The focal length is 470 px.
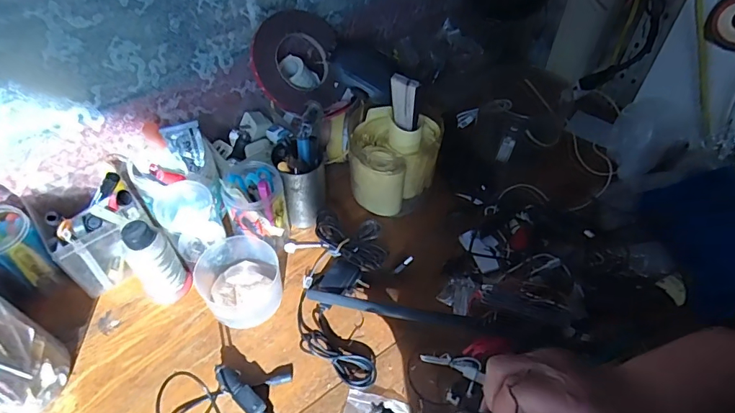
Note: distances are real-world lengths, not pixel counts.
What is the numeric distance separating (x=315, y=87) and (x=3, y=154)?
381 mm

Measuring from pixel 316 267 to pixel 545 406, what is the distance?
381 millimetres

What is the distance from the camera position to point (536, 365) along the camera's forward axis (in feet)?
0.972

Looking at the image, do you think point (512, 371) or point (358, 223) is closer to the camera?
point (512, 371)

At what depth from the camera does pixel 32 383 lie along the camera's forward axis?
0.490m

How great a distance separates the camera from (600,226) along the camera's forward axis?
0.639 m

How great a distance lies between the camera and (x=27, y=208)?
54.7 centimetres

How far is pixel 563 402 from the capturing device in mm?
278

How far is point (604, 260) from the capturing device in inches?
24.26

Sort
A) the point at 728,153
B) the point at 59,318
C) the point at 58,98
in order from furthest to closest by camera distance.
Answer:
the point at 728,153, the point at 59,318, the point at 58,98

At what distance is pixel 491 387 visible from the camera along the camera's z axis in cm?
30.4

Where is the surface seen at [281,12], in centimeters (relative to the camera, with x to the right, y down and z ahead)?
(-11.7, -26.4, 63.5)

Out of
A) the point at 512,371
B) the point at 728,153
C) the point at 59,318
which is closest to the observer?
the point at 512,371

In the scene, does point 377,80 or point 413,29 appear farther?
point 413,29

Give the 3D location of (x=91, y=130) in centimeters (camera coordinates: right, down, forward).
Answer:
(-33.4, -9.2, 56.3)

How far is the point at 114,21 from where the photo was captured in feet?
1.675

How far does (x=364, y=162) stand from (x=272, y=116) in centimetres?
16.1

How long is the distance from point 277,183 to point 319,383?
245 millimetres

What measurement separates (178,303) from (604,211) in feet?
1.907

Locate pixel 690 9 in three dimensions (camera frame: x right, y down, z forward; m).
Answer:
(0.429, -0.262, 0.620)

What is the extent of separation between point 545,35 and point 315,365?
691mm

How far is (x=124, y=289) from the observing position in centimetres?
61.0
